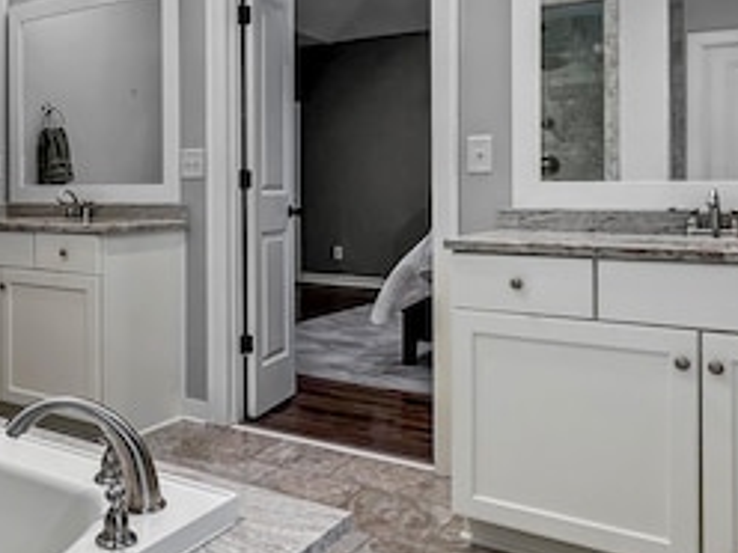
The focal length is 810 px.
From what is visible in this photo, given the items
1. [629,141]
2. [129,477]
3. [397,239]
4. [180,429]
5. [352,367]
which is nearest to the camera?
[129,477]

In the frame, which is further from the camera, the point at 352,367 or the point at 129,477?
the point at 352,367

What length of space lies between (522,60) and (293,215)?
61.1 inches

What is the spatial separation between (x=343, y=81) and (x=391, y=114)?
0.58 meters

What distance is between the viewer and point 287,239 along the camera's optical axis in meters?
3.70

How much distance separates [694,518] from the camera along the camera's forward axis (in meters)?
2.08

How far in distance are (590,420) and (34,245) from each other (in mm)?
2044

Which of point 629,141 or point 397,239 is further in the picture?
point 397,239

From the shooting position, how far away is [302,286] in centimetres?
724

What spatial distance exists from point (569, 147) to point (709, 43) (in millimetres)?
469

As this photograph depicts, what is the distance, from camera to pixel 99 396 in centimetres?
289

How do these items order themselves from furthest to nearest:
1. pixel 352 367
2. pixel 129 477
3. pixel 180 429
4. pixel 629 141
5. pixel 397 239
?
pixel 397 239 → pixel 352 367 → pixel 180 429 → pixel 629 141 → pixel 129 477

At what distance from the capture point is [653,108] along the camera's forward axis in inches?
99.6

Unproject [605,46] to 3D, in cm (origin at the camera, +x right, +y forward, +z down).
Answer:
(69, 255, -71)

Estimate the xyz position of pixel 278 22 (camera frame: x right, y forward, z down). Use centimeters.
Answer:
(-42, 351, -115)

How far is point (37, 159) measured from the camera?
3626mm

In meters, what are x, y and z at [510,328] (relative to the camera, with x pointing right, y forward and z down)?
(0.34, 2.24, 0.12)

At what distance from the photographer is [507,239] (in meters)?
2.27

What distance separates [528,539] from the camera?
233 centimetres

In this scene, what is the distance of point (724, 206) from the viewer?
96.0 inches

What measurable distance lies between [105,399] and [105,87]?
4.63 ft

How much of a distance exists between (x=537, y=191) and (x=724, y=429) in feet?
2.93

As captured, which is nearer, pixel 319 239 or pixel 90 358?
pixel 90 358
